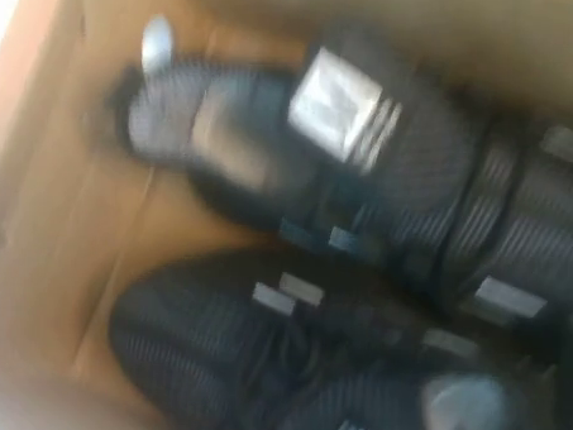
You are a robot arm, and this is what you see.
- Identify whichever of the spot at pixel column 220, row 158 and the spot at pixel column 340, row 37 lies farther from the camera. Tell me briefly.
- It would be the spot at pixel column 220, row 158.
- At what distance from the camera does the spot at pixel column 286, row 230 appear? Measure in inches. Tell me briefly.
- The depth is 13.5 inches.
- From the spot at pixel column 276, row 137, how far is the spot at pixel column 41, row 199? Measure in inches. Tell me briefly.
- Straight line: 4.5 inches.
